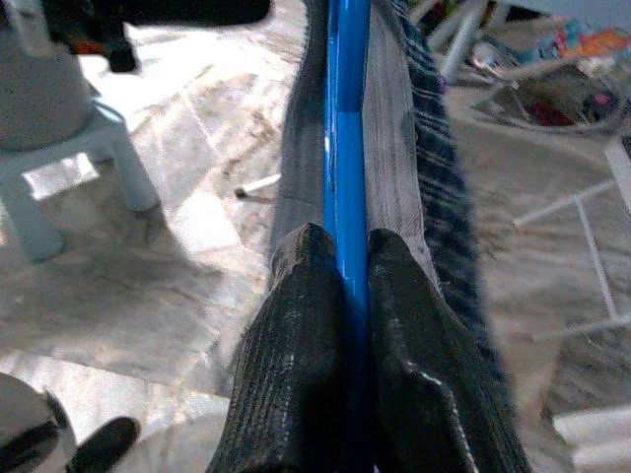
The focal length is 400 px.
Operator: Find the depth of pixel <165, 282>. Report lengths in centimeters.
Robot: I'd say 93.4 centimeters.
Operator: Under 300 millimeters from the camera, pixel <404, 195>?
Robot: yes
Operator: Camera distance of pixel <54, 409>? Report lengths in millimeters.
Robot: Pixel <54, 409> sits about 436 millimeters away.
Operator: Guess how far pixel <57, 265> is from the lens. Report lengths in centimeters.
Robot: 93.5 centimeters from the camera.
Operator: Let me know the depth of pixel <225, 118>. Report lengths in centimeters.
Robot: Roughly 127.8 centimeters from the viewpoint.
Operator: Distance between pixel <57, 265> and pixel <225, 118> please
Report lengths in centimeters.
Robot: approx 64.4 centimeters
